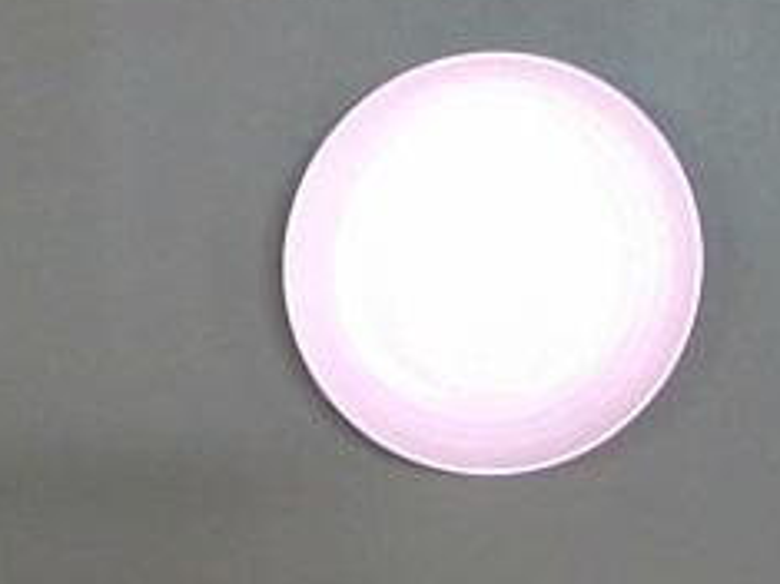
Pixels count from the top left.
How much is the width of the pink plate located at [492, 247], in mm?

198

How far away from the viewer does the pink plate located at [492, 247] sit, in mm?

622

